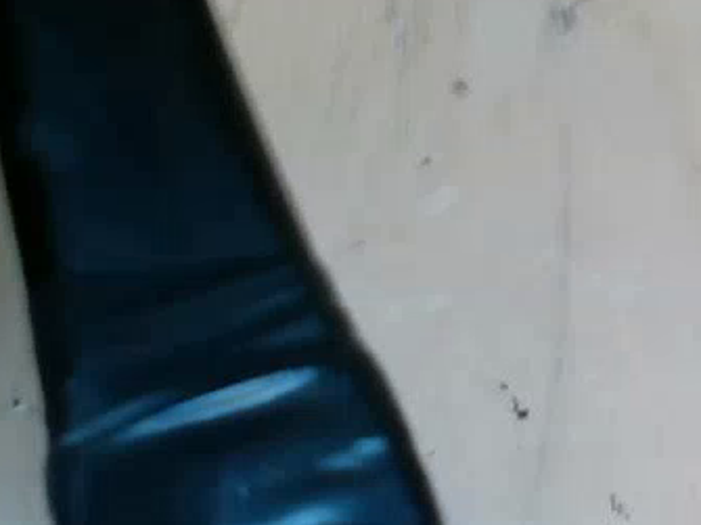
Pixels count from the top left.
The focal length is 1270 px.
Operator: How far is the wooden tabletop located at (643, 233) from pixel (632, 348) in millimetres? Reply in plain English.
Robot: 27 mm
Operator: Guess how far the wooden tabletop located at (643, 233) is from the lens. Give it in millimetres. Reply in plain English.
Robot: Maybe 271 mm.
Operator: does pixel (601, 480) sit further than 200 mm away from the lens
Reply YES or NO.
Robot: YES.
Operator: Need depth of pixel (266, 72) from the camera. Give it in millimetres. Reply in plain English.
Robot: Estimated at 289 mm.
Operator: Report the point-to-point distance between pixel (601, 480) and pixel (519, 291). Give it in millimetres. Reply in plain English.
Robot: Around 43 mm.
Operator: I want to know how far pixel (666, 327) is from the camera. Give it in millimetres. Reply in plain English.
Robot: Pixel (666, 327) sits about 260 mm away.
